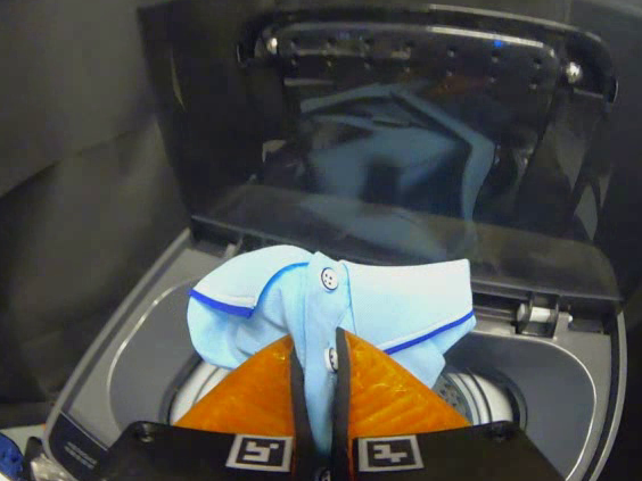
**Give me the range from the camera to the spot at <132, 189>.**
Approx. 63.2 centimeters.

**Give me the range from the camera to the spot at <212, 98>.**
Approx. 20.9 centimeters.

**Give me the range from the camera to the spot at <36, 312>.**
Approx. 52.9 centimeters.

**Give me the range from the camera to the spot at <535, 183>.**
Approx. 18.1 centimeters.

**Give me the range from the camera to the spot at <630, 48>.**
Approx. 10.4 centimeters.

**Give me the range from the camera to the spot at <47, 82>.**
Approx. 41.5 centimeters.

